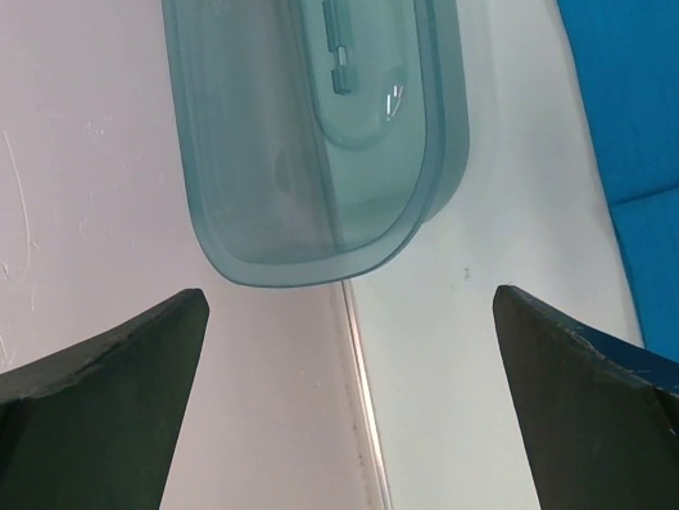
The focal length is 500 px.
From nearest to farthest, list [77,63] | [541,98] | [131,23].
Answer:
[541,98] → [77,63] → [131,23]

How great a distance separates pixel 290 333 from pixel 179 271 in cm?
11.4

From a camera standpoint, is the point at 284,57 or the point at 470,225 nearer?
the point at 470,225

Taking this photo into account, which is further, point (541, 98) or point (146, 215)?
point (146, 215)

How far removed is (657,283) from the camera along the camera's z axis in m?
0.233

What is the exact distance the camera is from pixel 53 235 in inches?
13.22

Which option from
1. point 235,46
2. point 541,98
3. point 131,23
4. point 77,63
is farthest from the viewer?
point 235,46

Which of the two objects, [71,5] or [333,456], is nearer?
[71,5]

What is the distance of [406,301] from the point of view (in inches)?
13.84

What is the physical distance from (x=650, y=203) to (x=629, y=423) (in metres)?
0.192

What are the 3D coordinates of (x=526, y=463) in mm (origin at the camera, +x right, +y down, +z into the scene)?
(111, 123, 297)

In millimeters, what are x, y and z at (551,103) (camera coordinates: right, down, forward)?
(114, -81, 262)

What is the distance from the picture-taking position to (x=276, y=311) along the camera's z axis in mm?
443

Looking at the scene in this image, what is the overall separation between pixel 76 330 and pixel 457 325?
0.251 meters

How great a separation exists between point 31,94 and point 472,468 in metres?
0.385

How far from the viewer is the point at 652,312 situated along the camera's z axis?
0.236 m

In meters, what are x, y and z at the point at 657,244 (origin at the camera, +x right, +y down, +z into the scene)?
(0.150, -0.005, 0.231)

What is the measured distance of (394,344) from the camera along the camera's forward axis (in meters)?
0.365

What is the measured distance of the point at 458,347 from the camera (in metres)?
0.323

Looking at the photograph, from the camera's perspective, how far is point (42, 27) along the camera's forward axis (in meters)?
0.351

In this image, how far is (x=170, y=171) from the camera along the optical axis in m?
0.400

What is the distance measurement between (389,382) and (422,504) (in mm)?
88

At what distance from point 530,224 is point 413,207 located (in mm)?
79
